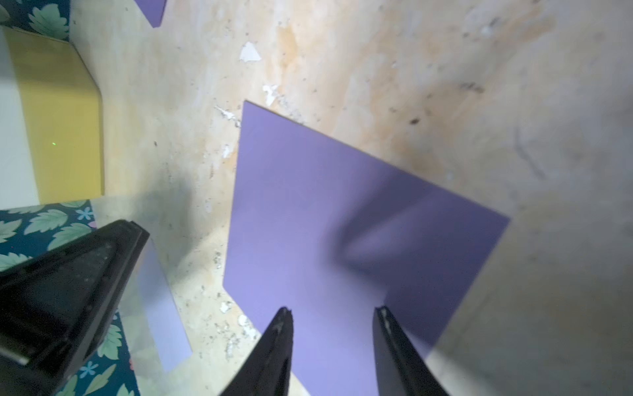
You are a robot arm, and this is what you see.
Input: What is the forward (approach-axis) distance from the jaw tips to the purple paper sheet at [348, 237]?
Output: 2.4 centimeters
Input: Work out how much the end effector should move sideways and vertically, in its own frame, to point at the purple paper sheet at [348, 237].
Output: right 1.0 centimeters and up 2.3 centimeters
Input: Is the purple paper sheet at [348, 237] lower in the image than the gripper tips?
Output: no
